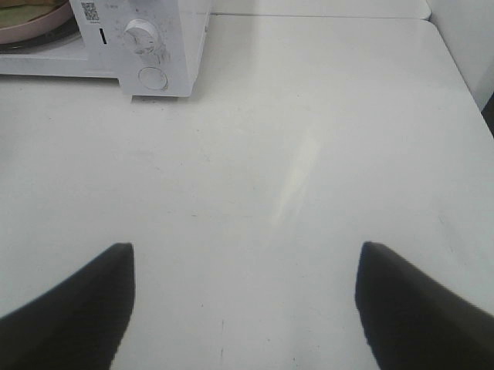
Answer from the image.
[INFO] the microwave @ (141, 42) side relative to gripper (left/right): Left.
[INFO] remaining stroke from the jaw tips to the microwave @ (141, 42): 36.2 cm.
